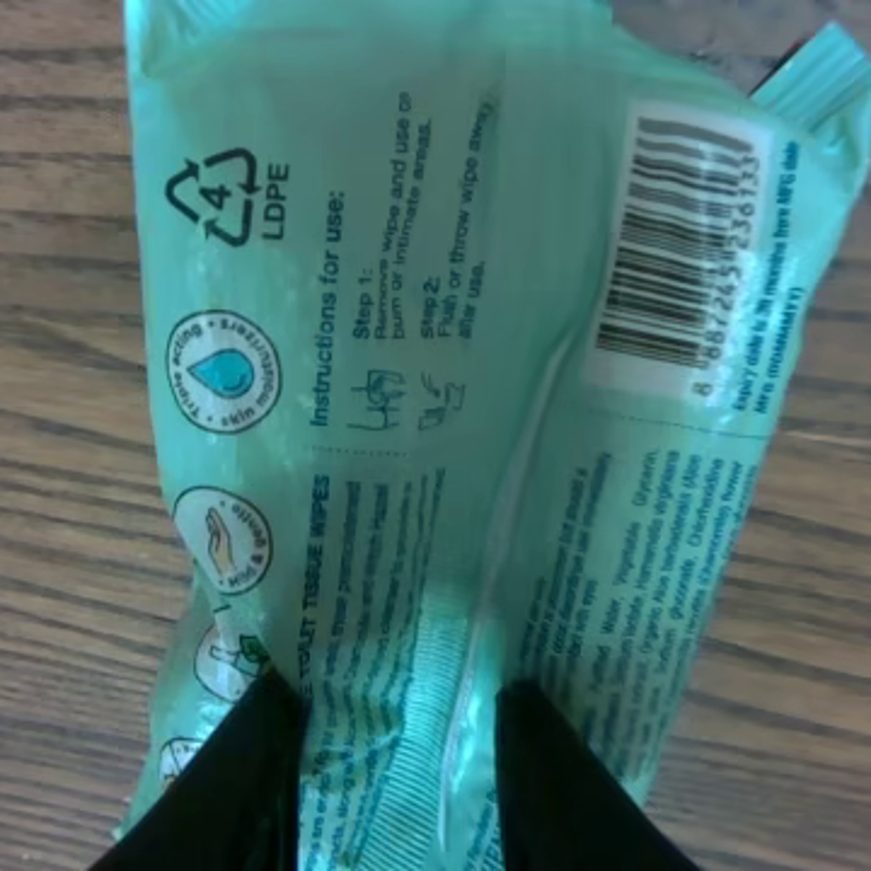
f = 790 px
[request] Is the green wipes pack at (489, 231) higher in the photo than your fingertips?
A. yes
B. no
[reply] A
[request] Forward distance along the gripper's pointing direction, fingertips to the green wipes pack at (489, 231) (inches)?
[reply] 0.4 inches
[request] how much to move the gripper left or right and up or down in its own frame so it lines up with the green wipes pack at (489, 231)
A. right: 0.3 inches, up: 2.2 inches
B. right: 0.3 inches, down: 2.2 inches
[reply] A
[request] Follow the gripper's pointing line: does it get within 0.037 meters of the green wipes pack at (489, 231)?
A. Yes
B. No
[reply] B
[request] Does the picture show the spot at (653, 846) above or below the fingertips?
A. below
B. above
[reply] A
